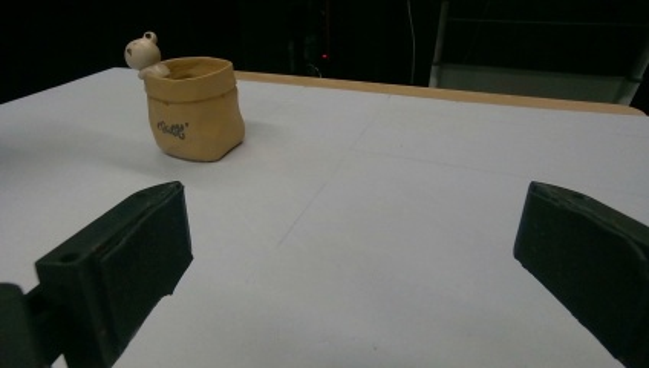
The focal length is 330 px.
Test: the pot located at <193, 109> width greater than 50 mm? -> Yes.
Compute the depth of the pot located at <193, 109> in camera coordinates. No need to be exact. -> ~0.27 m.
